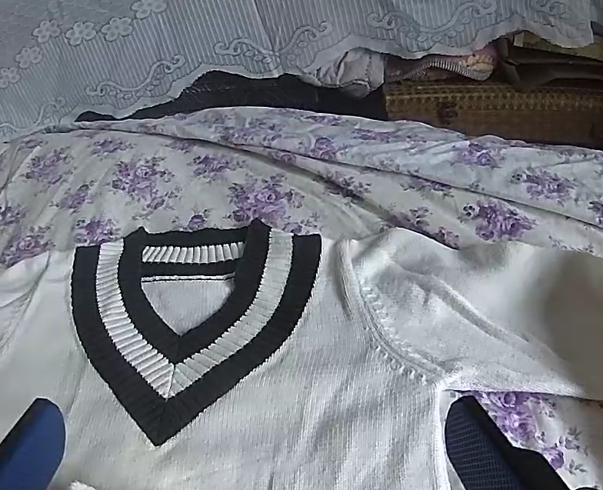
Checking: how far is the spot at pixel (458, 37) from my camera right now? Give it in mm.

Approximately 560 millimeters.

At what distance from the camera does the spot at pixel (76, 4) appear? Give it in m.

0.590 meters from the camera.

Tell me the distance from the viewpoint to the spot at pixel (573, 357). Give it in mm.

Looks like 286 millimeters.

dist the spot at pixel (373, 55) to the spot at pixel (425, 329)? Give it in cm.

Estimated: 43.7 centimeters.

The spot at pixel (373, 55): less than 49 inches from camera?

yes

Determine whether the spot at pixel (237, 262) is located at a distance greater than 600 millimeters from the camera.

no

